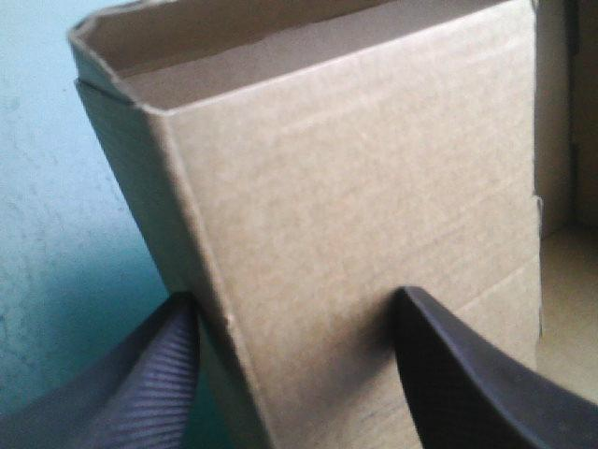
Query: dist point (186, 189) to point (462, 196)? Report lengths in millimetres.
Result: About 73 mm.
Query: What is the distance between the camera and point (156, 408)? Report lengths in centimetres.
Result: I'd say 8.6 cm.
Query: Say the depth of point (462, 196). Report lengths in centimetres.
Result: Estimated at 11.9 cm.
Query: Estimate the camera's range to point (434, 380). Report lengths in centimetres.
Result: 9.3 cm or so.
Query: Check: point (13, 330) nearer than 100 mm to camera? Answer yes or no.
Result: no
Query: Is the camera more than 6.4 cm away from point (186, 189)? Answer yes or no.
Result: yes
